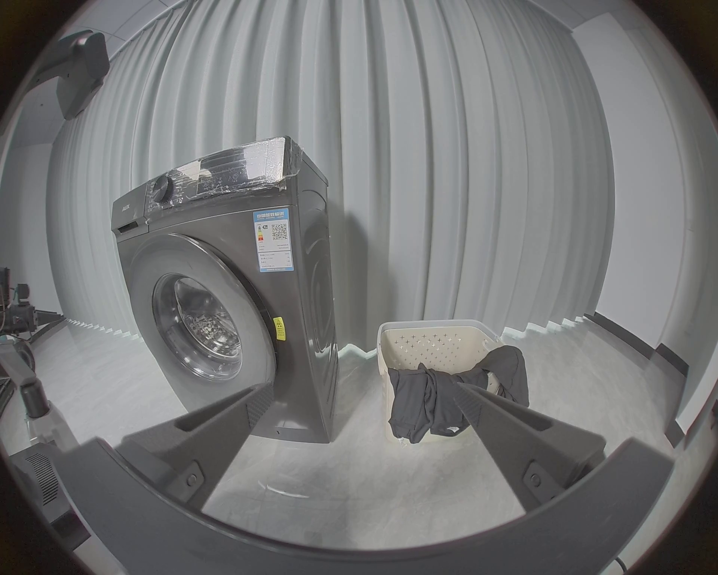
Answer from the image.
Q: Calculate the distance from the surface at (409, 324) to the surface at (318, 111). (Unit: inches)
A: The distance is about 36.6 inches.
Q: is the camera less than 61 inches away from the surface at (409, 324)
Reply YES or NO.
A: YES
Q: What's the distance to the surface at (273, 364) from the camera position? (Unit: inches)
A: It's roughly 14.0 inches from the lens.
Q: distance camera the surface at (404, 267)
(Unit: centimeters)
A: Depth: 92.2 centimeters.
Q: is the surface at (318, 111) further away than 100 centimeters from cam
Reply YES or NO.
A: NO
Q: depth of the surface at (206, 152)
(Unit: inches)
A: The camera is 26.3 inches from the surface at (206, 152).
